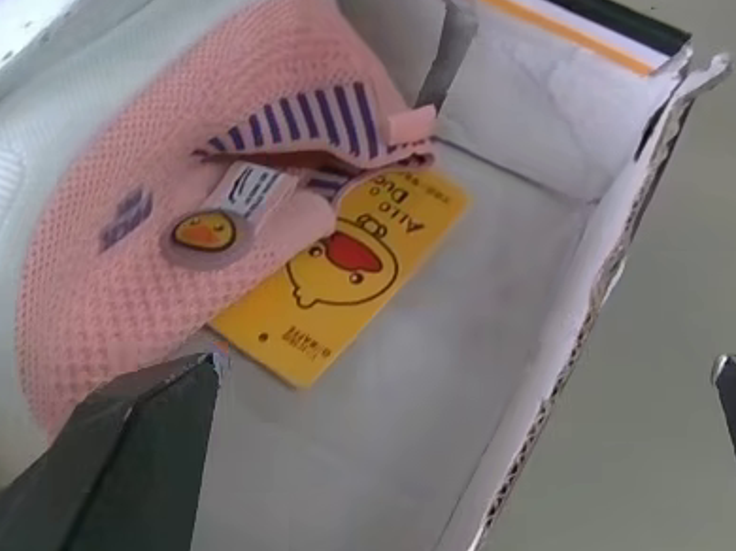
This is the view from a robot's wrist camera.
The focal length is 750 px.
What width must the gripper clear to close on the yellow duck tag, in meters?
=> About 0.026 m.
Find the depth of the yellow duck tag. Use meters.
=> About 0.205 m.
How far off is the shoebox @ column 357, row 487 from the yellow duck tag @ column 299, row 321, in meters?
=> About 0.048 m.
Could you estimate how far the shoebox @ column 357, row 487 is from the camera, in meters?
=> About 0.195 m.
